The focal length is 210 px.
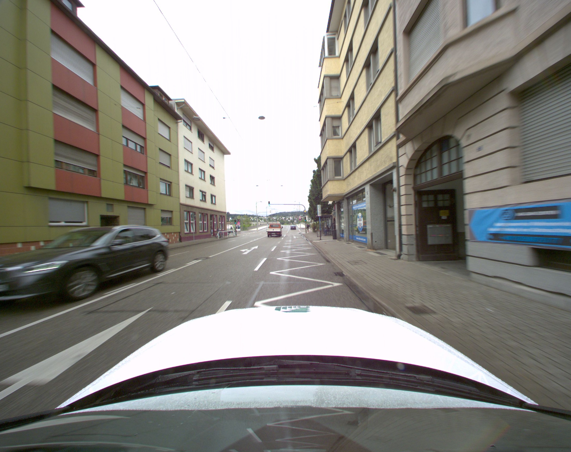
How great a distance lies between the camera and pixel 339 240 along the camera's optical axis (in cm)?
1838

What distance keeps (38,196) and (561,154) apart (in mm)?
18567

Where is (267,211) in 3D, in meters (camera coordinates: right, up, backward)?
(-6.85, 4.03, -67.59)

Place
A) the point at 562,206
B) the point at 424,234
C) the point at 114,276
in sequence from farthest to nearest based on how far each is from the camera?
the point at 424,234
the point at 114,276
the point at 562,206

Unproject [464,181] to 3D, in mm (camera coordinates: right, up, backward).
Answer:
(4112, 1008, -5023)

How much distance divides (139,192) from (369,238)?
18.0 metres

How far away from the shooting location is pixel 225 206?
41193mm

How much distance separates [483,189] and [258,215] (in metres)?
64.5

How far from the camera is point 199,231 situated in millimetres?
29014

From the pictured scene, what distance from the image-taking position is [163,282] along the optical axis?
5.95 meters

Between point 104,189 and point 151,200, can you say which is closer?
point 104,189

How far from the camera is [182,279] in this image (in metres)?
6.28

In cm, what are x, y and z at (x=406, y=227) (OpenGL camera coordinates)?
(426, -9, -777)

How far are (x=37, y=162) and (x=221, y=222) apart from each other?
1109 inches

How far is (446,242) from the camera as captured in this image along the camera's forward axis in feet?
25.0

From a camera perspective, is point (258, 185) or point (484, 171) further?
point (258, 185)

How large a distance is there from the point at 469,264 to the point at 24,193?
701 inches

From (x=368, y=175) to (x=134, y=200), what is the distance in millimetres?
17456

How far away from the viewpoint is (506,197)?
4080 mm

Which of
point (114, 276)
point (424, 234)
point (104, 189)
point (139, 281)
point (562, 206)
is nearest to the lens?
point (562, 206)

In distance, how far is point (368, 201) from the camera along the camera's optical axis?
11397 millimetres

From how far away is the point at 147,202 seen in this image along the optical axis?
18519mm
